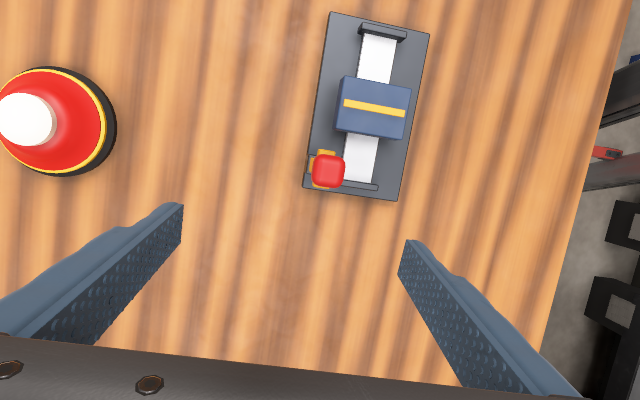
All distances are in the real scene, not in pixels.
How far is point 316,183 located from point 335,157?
2.7 centimetres

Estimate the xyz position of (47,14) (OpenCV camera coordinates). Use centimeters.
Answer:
(-28.3, -19.3, 36.6)

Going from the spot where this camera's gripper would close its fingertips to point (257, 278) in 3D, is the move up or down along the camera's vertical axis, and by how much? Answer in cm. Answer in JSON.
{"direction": "down", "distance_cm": 7.4}

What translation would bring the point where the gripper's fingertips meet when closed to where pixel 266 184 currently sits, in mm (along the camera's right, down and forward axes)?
(-50, -43, 216)

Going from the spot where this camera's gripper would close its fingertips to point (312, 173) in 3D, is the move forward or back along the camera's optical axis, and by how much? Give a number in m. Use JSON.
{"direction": "forward", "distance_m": 0.094}

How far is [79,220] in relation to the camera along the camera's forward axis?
1.318 ft

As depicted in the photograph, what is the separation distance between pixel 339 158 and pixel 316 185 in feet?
0.139

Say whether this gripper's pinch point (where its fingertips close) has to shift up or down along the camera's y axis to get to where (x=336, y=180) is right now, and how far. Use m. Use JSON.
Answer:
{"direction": "up", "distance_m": 0.040}

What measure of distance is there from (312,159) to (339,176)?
0.250ft

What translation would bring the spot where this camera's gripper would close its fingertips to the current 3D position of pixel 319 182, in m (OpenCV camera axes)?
(0.014, -0.039, 0.091)

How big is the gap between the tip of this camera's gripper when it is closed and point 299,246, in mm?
236

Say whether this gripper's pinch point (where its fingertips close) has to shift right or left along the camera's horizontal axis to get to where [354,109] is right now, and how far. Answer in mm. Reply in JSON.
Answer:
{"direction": "right", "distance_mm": 51}

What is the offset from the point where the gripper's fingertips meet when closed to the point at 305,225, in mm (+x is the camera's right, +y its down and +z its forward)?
(-4, 8, 230)

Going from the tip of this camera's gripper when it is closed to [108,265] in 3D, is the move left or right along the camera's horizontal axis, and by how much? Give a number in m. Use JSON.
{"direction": "left", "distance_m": 0.058}

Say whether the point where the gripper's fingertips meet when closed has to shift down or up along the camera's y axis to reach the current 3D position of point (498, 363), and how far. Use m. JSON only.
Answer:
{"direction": "down", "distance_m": 0.028}

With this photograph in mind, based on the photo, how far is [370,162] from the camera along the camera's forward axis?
41.1 centimetres

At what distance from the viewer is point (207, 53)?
392 mm

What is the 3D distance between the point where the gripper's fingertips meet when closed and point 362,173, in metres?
0.222

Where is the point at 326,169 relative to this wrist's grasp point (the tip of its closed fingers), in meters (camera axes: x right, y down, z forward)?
(0.020, -0.049, 0.088)

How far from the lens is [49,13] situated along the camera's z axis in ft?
1.203
